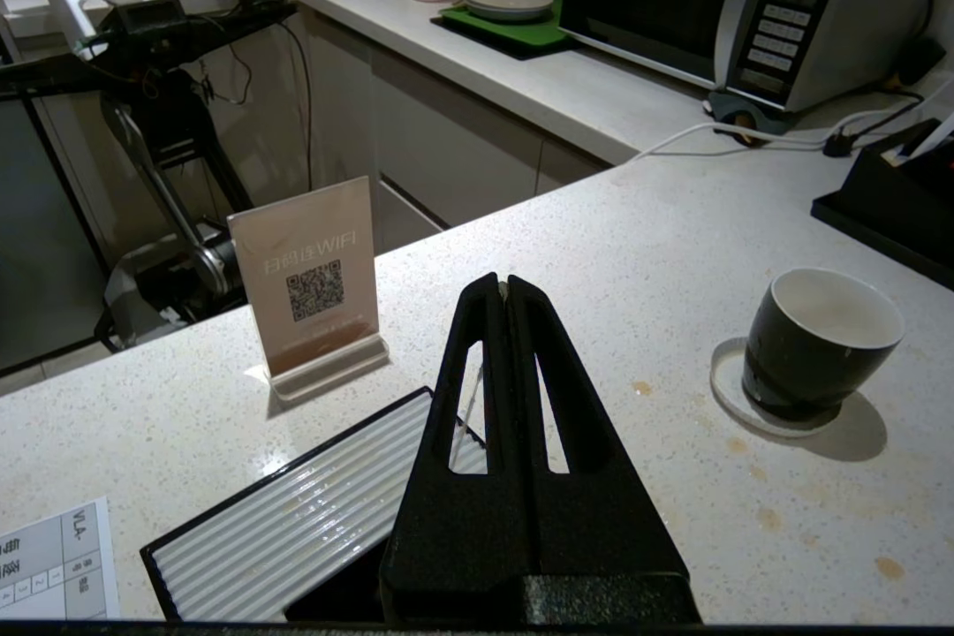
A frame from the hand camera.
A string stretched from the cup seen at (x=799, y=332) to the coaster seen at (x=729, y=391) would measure 9.6 cm.
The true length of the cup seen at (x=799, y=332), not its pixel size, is 12.1 cm.
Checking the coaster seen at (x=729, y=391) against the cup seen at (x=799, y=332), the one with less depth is the cup.
